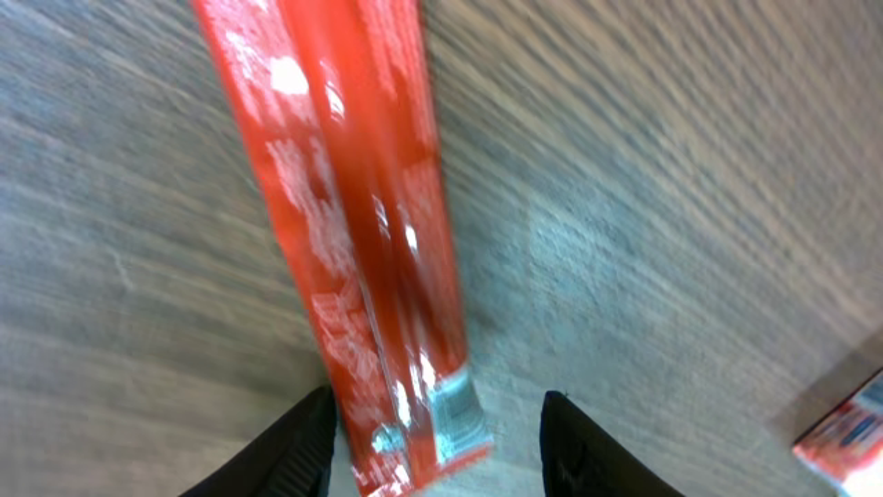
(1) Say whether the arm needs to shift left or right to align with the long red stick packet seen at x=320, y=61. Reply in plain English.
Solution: Relative to my fingers, the long red stick packet seen at x=320, y=61 is on my left.
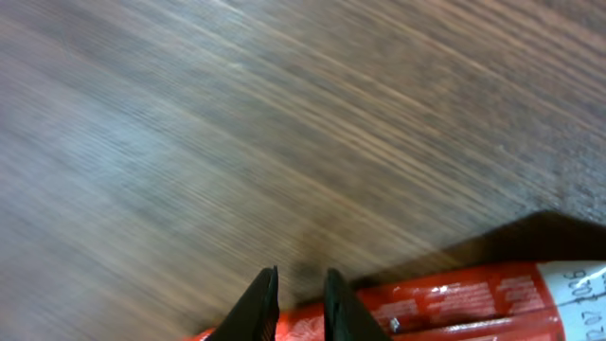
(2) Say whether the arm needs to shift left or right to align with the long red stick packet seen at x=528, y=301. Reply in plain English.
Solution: Relative to my fingers, the long red stick packet seen at x=528, y=301 is on my right.
